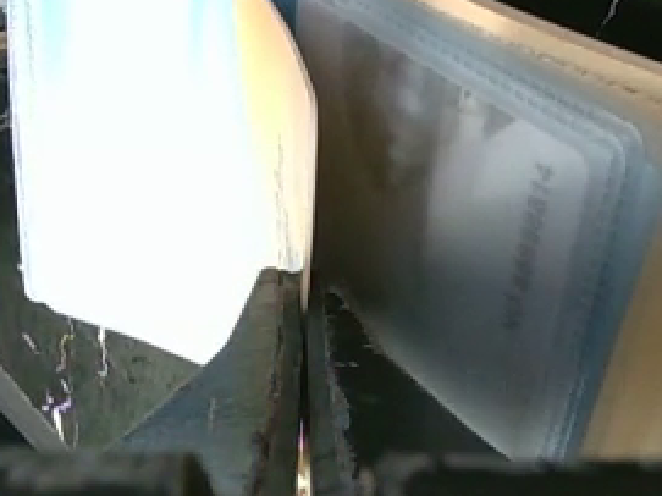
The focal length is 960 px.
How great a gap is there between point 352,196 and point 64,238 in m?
0.08

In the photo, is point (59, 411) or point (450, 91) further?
point (59, 411)

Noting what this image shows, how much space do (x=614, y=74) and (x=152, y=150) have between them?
93mm

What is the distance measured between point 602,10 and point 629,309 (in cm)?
3.8

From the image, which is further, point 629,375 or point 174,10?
point 174,10

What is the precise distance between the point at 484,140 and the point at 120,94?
0.252ft

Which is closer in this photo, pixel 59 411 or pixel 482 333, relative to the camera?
pixel 482 333

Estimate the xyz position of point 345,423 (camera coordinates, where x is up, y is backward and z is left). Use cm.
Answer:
(-1.6, -8.7, -0.1)

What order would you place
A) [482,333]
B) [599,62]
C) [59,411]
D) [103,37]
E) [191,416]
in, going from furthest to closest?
[59,411], [103,37], [482,333], [599,62], [191,416]

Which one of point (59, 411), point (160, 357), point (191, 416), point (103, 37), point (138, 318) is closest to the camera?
point (191, 416)

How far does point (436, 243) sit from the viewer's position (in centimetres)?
14.0

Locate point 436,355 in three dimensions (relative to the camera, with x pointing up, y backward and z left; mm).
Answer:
(-16, -149, -16)

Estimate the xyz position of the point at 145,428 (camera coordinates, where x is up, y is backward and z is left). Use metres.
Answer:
(-0.016, -0.086, 0.017)

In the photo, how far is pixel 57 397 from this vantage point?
280 millimetres

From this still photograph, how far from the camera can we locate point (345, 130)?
0.477ft

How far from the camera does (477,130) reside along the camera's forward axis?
0.13 meters

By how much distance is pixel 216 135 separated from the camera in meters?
0.17

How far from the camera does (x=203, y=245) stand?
0.18 metres

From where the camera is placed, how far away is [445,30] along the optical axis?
0.13m

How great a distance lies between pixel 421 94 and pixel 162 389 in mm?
130

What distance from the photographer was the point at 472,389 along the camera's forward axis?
0.15m

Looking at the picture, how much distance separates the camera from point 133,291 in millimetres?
199

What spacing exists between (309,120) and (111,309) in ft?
0.28
